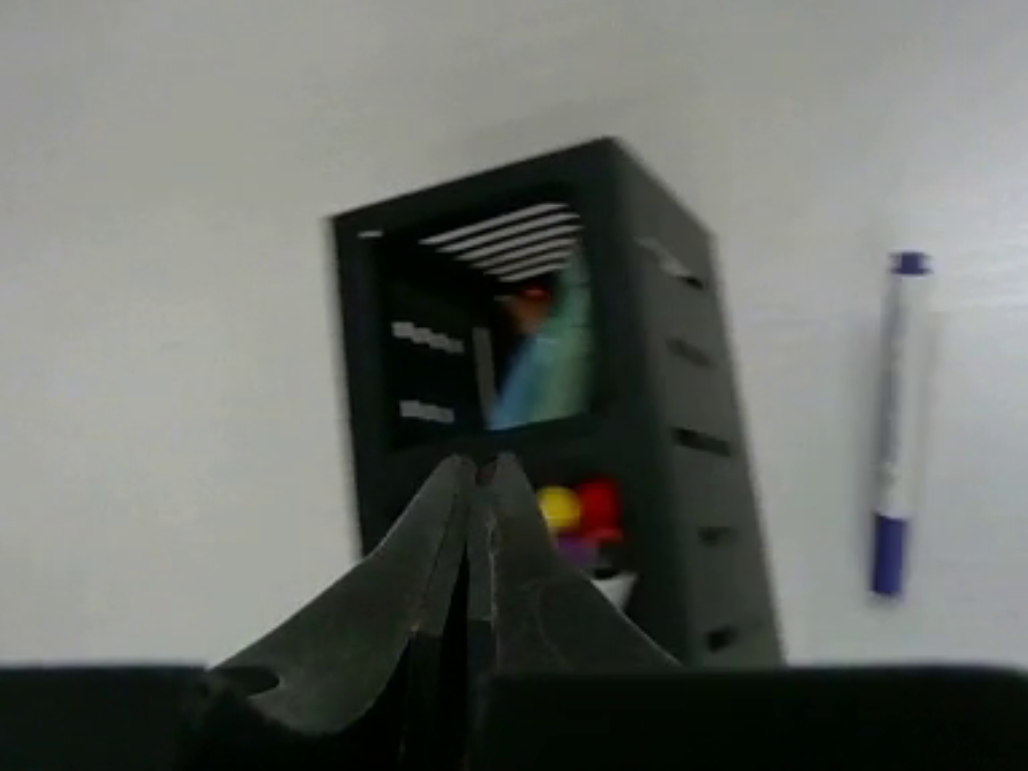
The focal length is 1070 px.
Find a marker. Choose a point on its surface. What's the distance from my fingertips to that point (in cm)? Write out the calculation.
Where the fingertips would meet: at (483, 478), depth ≈ 14.9 cm
Marker: at (911, 272), depth ≈ 40.7 cm
Forward = object depth − fingertip depth = 40.7 − 14.9 = 25.8 cm
Right of the fingertips ≈ 15.5 cm
Down from the fingertips ≈ -4.5 cm
Distance = √(forward² + right² + down²) = √(25.8² + 15.5² + (-4.5)²) = 30.4 cm
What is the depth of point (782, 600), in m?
0.409
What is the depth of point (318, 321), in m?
0.519
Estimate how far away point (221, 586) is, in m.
0.519
